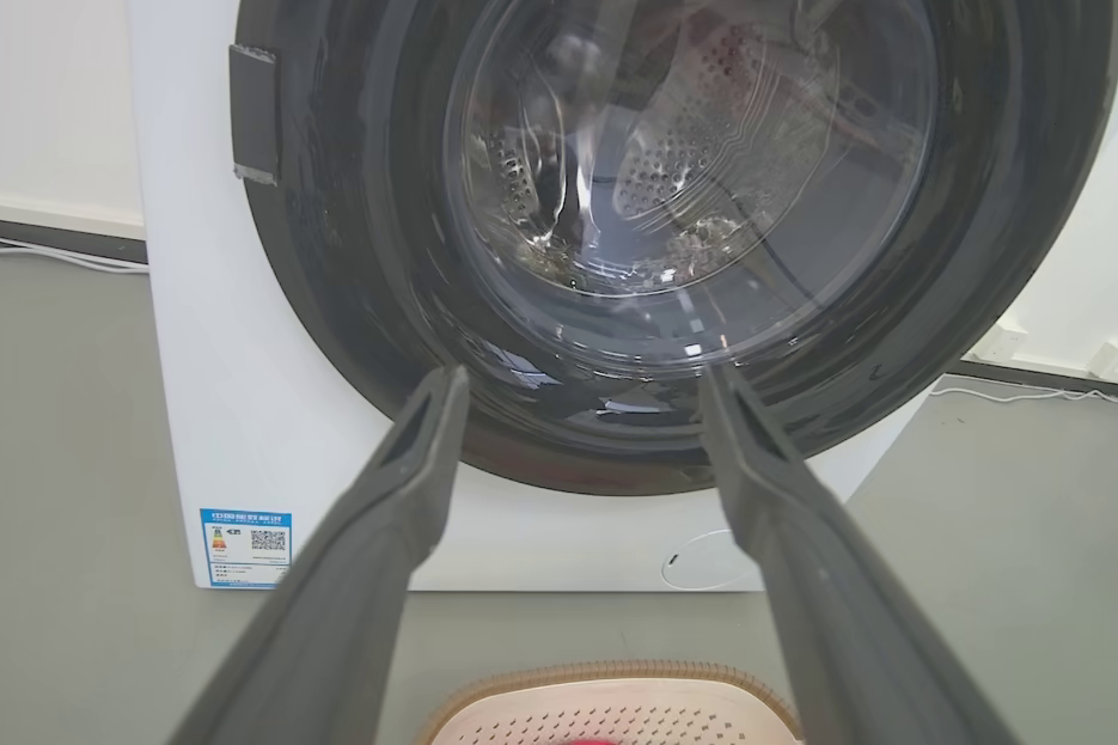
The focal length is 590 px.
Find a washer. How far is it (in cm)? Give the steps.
Location: (590, 139)
Edges: (148, 237), (1054, 237)
Size in the image = 1054 - 148 = 906 px
True size ~ 59.3 cm
Distance from the camera = focal length * true size / size in the image = 590 * 59.3 / 906 = 38.6 cm
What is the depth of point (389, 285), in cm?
37.0
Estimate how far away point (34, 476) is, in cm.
61.9
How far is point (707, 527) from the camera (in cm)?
62.3
